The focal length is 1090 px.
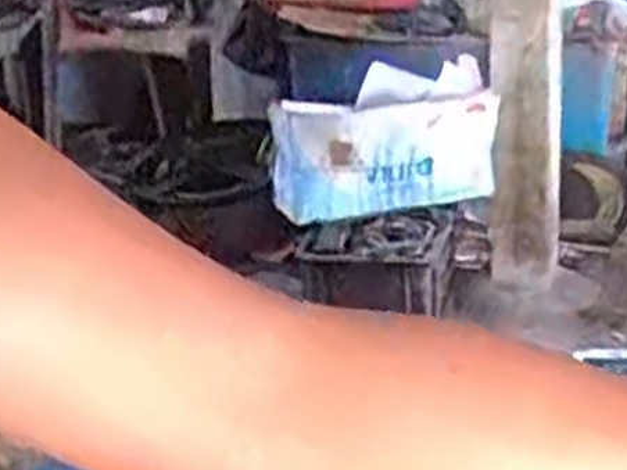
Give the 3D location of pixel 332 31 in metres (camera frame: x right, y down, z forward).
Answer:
(0.039, -0.413, 2.231)

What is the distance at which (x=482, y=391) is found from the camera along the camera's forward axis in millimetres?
308

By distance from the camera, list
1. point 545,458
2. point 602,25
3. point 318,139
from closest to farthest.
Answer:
point 545,458, point 318,139, point 602,25

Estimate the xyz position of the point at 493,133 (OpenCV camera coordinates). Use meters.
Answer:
(0.295, -0.166, 1.781)

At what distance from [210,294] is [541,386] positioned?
0.100 m

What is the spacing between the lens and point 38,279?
0.990ft

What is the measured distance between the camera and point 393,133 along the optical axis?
178.0 cm

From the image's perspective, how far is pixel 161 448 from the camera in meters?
0.310

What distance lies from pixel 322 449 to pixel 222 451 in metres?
0.028

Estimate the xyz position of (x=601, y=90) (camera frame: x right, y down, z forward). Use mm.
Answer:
(530, -266, 1991)

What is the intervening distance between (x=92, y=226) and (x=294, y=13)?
2.018 m

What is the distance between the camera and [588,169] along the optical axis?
1992 mm

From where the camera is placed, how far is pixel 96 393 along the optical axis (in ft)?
0.994

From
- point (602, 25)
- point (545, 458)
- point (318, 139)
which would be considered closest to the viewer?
point (545, 458)

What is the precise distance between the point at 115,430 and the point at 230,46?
8.001 feet

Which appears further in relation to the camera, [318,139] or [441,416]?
[318,139]

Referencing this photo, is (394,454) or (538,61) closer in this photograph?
(394,454)

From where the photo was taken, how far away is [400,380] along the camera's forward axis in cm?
31.2

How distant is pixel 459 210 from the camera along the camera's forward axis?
195.3 centimetres

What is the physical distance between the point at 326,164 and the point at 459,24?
1.537 ft

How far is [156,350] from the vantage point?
30.7cm

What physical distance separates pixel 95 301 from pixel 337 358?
0.071 metres

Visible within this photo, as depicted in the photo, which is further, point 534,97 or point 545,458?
point 534,97
